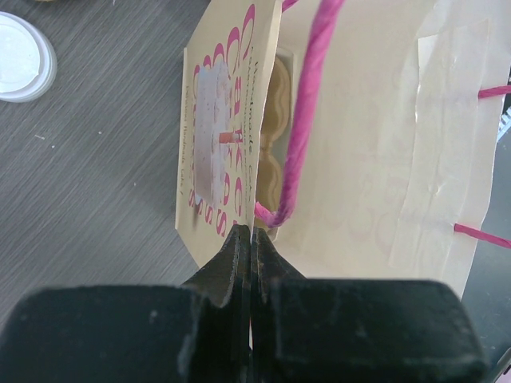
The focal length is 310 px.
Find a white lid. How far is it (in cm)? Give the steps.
Location: (20, 57)
Endpoints: (20, 24), (20, 88)
Span in pixels = 88 − 24 = 64 px
Actual span ≈ 6.5 cm
Distance = focal length × actual span ÷ span in pixels = 310 × 6.5 ÷ 64 = 31.5 cm
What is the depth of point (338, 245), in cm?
28.1
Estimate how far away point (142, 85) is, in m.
0.374
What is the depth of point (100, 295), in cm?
3.3
